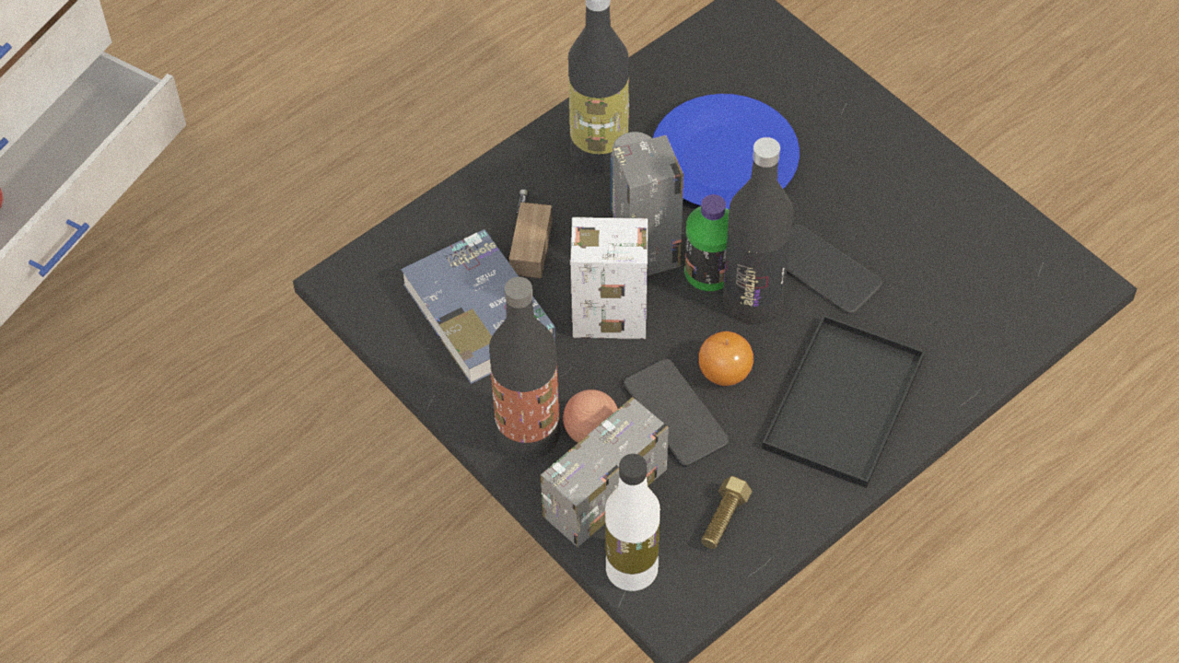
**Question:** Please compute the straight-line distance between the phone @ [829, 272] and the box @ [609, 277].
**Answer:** 1.0 ft

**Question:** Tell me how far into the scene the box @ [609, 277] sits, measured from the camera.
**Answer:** 8.2 ft

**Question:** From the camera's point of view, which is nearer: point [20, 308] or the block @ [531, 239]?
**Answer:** the block @ [531, 239]

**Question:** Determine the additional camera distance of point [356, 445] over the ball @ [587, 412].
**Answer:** 2.5 ft

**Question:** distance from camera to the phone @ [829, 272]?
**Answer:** 8.7 ft

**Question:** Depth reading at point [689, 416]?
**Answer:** 8.3 ft

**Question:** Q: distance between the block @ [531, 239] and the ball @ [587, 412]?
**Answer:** 0.9 ft

